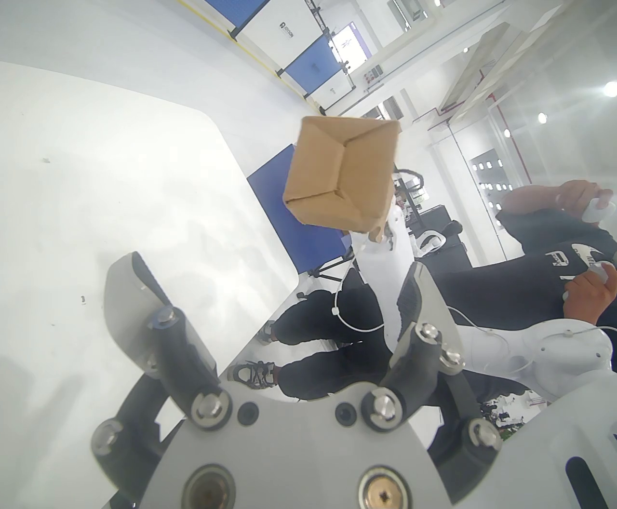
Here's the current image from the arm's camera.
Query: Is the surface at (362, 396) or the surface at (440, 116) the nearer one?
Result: the surface at (362, 396)
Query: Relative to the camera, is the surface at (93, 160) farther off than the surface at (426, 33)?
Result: no
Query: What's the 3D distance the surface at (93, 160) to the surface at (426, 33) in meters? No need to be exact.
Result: around 6.5 m
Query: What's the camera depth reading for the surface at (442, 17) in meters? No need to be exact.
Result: around 4.0 m
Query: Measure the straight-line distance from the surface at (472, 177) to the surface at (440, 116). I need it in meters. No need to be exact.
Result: around 2.0 m
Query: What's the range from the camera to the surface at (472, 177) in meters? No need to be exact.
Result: around 6.1 m
